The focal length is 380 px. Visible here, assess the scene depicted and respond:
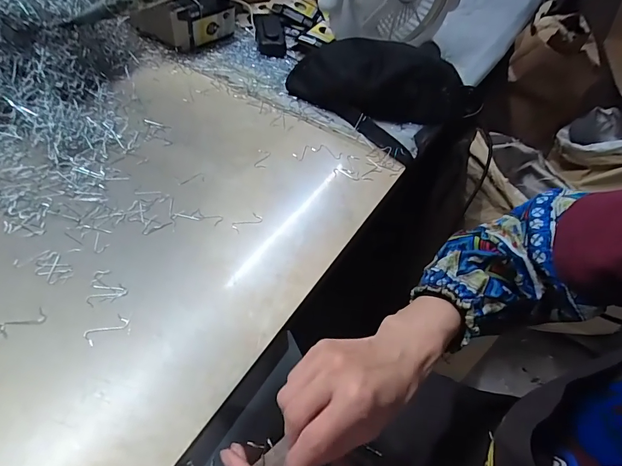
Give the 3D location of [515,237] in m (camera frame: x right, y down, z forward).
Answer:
(0.195, 0.005, 0.364)

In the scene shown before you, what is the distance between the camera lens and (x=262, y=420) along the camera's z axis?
1.104 ft

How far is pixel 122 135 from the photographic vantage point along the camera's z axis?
51.4cm

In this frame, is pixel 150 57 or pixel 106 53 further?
pixel 150 57

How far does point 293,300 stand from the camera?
0.383 meters

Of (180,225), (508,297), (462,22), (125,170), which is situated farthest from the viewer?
(462,22)

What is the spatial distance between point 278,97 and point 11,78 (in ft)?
1.144

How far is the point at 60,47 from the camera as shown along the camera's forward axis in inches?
20.11

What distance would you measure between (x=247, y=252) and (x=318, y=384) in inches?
7.51

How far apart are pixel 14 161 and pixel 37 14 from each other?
0.612ft

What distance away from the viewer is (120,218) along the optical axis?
43.0 cm

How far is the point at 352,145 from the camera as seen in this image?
21.72 inches

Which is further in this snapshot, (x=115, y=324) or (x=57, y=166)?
(x=57, y=166)

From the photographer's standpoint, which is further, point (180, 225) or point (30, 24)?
point (30, 24)

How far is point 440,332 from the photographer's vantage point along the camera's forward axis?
31.5 cm

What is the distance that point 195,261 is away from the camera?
15.97 inches

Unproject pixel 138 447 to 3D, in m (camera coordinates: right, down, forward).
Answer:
(-0.132, 0.164, 0.289)

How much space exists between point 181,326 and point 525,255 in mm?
326

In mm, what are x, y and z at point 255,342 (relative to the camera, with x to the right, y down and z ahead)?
(-52, 103, 354)

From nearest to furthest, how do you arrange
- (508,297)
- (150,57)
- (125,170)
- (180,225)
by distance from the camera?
(508,297) < (180,225) < (125,170) < (150,57)

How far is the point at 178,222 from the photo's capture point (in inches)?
17.07

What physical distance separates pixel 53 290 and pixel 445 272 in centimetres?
36.9

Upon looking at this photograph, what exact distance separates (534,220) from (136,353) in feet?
1.252
